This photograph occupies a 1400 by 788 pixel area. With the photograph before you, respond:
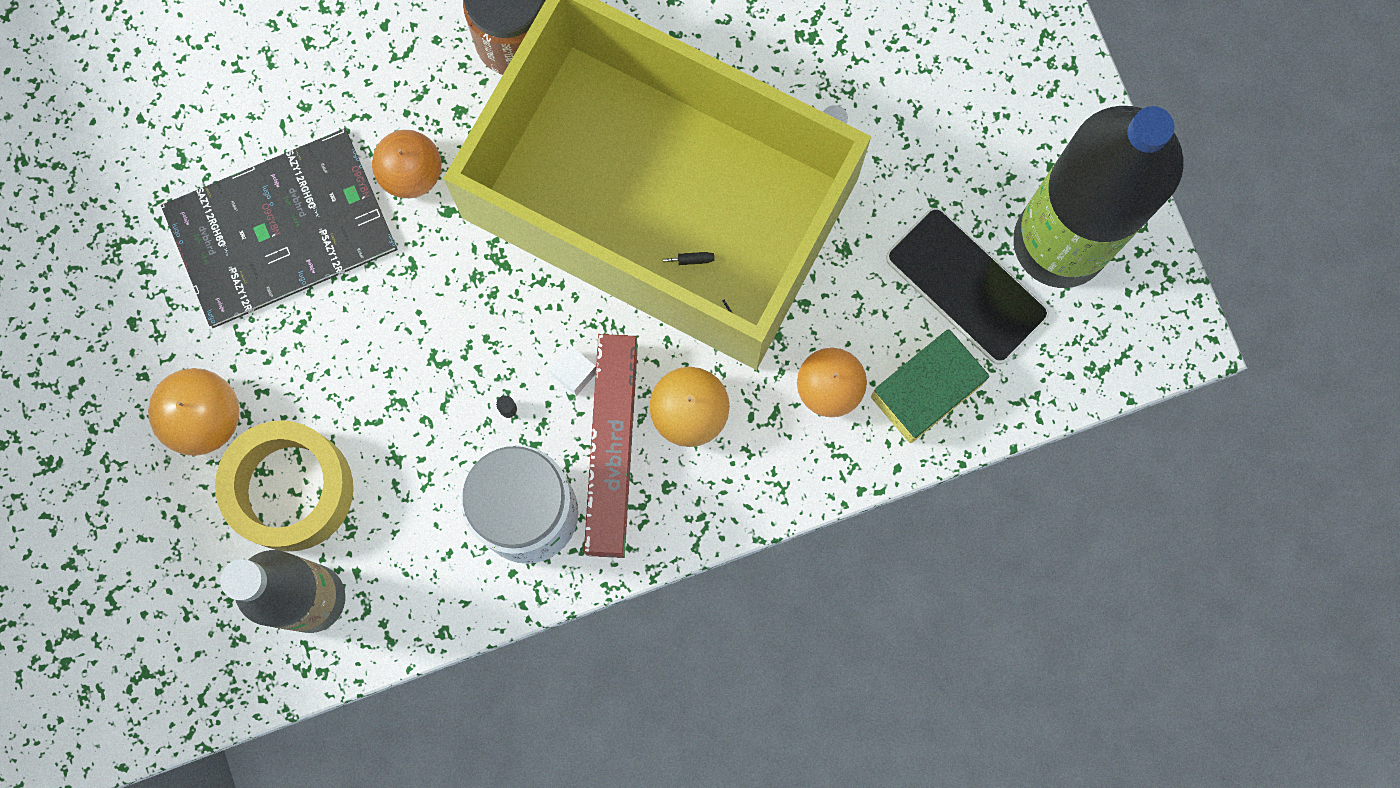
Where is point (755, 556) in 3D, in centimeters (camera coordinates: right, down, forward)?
(7.7, 22.6, 235.4)

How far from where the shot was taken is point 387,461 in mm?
1490

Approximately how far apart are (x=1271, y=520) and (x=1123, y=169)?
1257 mm

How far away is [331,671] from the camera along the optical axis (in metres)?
1.46

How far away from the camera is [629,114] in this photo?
5.069 feet

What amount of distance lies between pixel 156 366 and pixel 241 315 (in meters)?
0.09

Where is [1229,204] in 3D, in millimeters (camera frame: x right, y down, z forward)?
(766, -274, 2447)

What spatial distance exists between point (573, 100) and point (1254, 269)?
1273 millimetres

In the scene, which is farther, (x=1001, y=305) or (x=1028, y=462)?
(x=1028, y=462)

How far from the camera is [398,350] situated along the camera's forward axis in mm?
1508

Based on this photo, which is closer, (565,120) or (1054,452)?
(565,120)

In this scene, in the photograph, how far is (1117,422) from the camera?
2.39m

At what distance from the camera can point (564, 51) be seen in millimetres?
1537

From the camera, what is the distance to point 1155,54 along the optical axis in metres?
2.49

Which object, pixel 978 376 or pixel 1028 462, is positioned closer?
pixel 978 376

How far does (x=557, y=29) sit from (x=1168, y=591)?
1307mm

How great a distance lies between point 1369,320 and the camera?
2.42m
